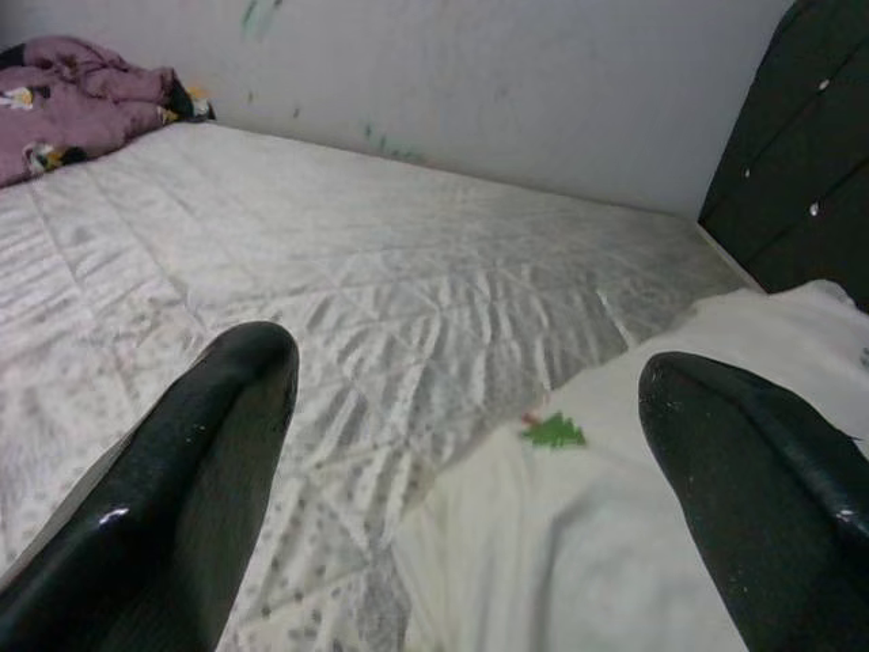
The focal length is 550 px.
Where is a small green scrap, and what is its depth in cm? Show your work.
Location: (551, 433)
Edge pixels: (521, 435), (579, 427)
Size in the image = √((579 − 521)² + (435 − 427)²) = 59 px
Physical size ≈ 3.8 cm
Distance = focal length × physical size / size in the image = 550 × 3.8 / 59 = 35.4 cm
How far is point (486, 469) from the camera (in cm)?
34.7
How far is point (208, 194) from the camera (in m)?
0.950
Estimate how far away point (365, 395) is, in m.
0.550
